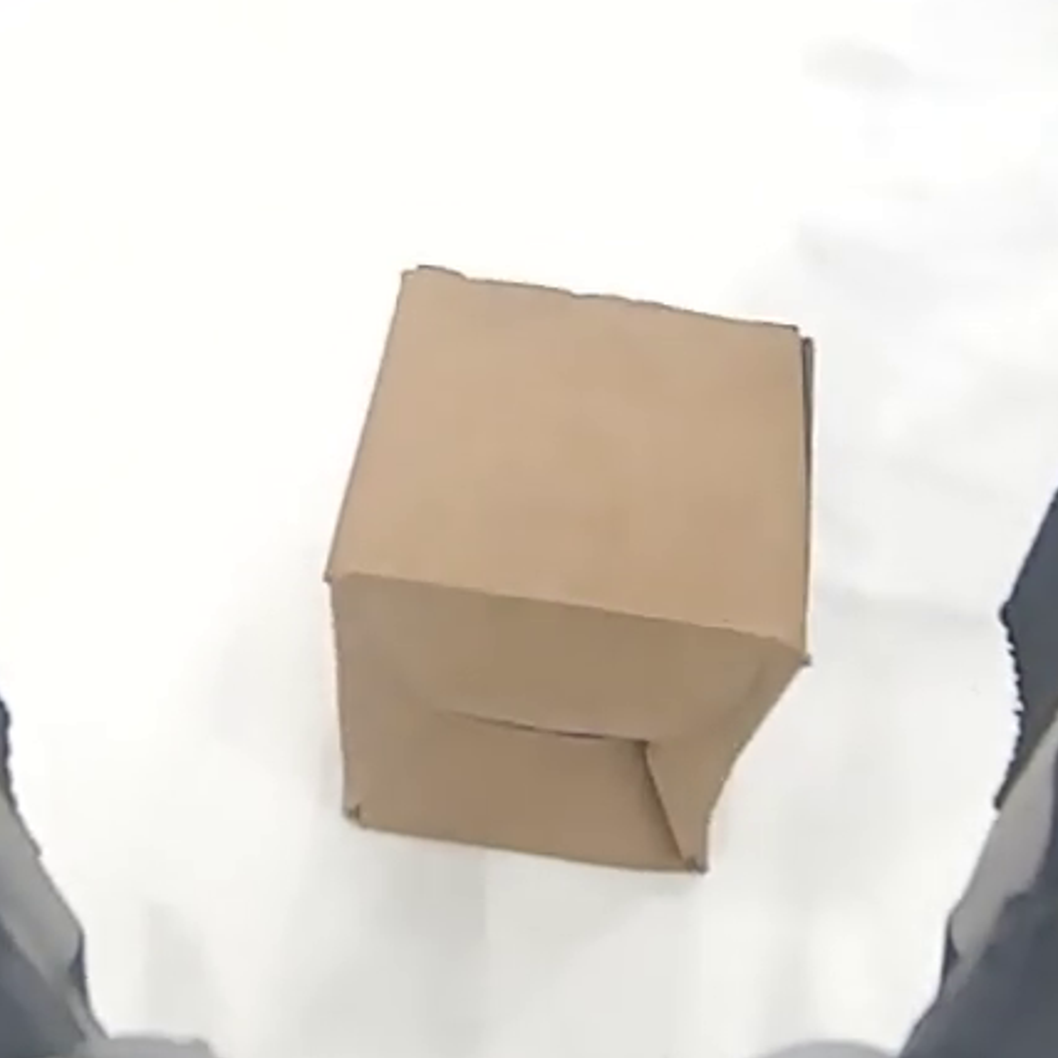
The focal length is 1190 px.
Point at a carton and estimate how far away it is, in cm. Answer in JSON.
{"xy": [583, 598], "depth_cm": 18.6}
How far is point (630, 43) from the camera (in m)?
0.465
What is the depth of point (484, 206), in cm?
38.7
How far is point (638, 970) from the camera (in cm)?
22.8
